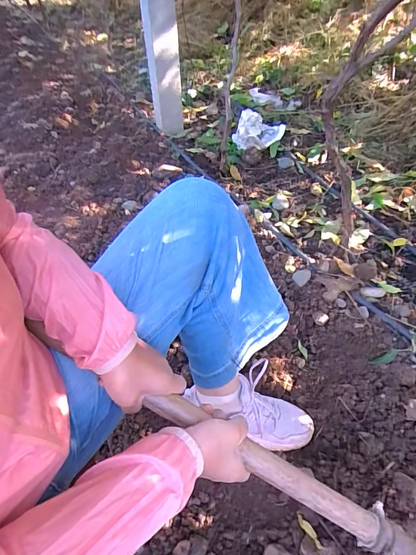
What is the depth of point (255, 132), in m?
1.325
